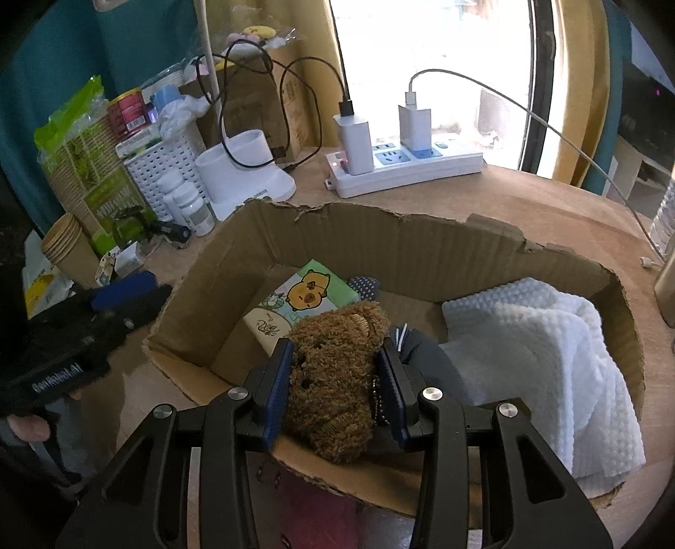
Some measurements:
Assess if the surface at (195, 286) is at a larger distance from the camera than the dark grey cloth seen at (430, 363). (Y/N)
Y
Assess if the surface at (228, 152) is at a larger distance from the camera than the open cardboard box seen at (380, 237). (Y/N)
Y
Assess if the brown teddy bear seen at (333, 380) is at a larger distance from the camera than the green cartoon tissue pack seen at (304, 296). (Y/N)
N
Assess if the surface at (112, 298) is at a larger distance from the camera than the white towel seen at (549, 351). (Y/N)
Y
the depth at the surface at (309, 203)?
Depth: 11.0 inches.
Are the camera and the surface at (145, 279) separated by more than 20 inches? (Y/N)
N
